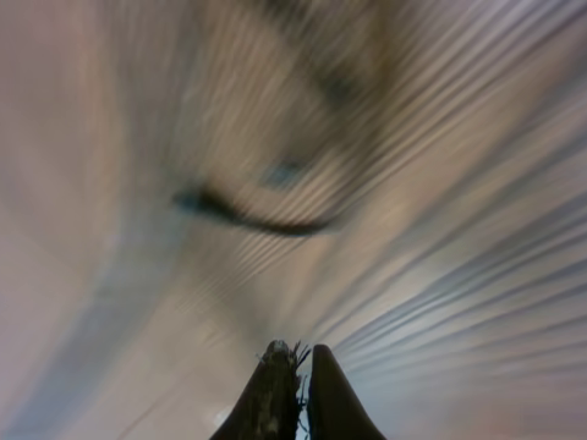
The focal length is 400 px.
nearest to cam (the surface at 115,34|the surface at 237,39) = the surface at 237,39
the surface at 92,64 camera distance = 25 centimetres
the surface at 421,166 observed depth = 12 centimetres
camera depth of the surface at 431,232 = 14 centimetres
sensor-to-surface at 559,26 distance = 8 centimetres
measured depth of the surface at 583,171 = 9 centimetres
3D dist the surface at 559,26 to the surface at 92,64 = 26 centimetres
